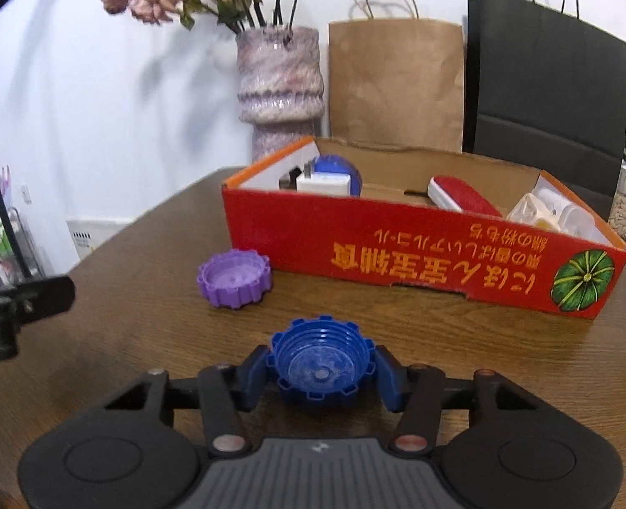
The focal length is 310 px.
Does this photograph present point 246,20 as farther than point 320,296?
Yes

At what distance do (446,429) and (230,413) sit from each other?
11.5 cm

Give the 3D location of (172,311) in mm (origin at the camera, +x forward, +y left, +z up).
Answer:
(212, 105, -41)

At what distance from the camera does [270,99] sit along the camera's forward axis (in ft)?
1.27

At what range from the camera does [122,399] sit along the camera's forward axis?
0.07 metres

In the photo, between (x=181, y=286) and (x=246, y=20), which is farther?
(x=246, y=20)

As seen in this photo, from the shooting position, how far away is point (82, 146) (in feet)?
2.25

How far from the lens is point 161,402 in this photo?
68mm

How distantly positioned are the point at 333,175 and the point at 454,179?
0.17 m

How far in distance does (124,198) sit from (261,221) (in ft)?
2.34

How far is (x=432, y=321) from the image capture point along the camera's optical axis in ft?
0.64

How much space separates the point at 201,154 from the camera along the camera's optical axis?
0.60 metres

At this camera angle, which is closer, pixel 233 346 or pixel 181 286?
pixel 233 346

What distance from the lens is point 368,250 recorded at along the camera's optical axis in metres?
0.21

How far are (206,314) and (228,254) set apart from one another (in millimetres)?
49

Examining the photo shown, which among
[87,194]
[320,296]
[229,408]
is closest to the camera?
[229,408]

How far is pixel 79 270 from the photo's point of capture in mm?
270

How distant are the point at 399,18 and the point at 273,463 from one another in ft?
1.64

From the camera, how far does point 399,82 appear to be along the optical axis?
379 millimetres

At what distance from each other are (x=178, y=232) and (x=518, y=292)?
1.115 ft

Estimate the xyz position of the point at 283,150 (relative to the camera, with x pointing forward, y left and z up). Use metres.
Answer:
(0.325, 0.033, 0.114)

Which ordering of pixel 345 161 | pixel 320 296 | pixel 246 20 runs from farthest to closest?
1. pixel 246 20
2. pixel 345 161
3. pixel 320 296

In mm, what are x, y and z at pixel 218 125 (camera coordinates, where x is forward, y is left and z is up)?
(564, 190, 261)
